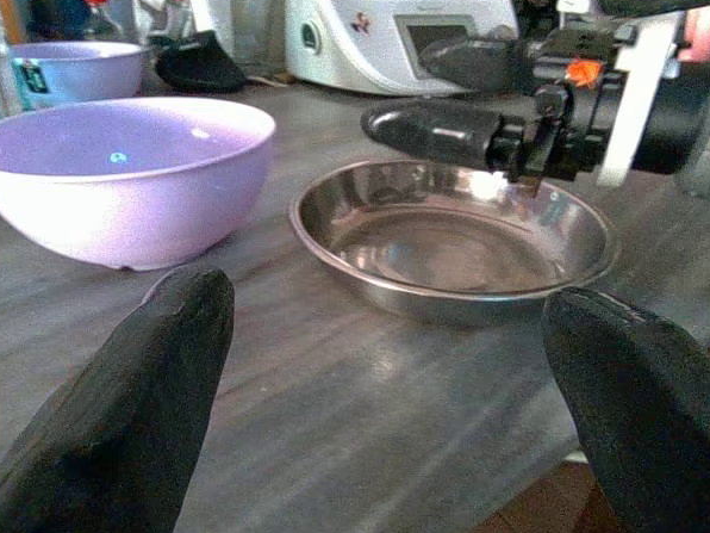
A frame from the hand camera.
The photo places the spot at pixel (x=75, y=81) at a depth of 43.7 centimeters.
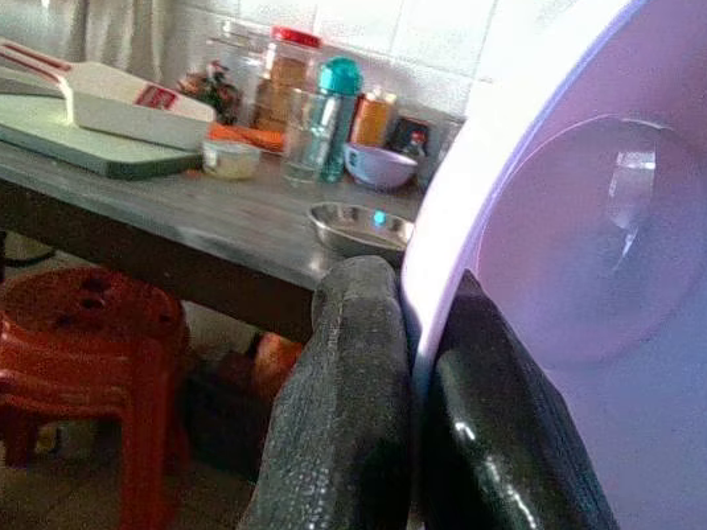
The photo places the spot at pixel (x=406, y=64) at a depth of 113.0 centimeters.
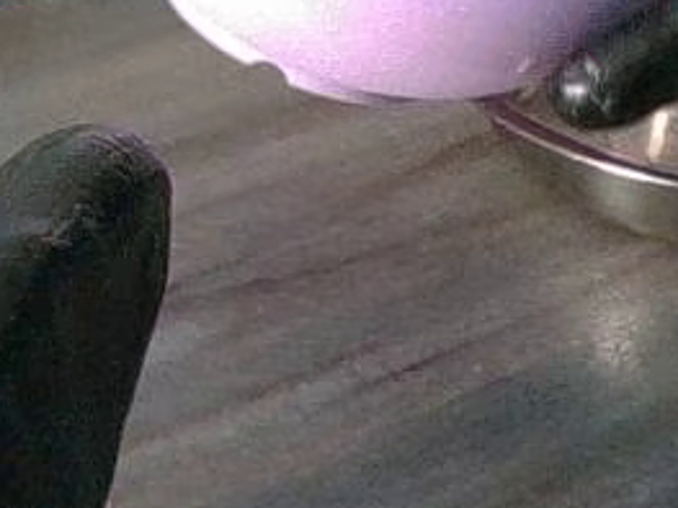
The photo places the spot at pixel (x=241, y=455) at a depth of 17.8 centimeters.
